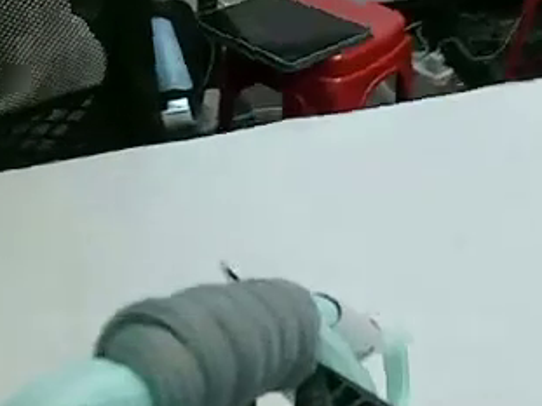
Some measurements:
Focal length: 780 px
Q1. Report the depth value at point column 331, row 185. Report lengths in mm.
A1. 491

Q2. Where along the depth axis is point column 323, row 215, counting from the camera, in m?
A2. 0.464

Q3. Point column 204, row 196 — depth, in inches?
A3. 19.2

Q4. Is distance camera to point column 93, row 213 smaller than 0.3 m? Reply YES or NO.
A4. NO

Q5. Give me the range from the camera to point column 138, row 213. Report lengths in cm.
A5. 47.6

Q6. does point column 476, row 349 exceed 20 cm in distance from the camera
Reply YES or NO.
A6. YES

